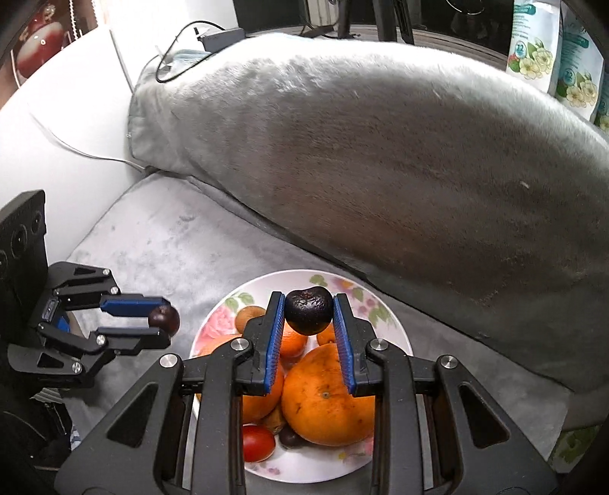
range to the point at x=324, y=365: 13 cm.
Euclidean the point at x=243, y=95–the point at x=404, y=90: 11 cm.
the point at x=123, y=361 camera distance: 19 cm.
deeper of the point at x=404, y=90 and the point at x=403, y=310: The point at x=403, y=310.
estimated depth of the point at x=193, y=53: 19 cm.
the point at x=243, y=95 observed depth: 14 cm.
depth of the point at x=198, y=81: 16 cm.
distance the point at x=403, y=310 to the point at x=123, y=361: 32 cm.
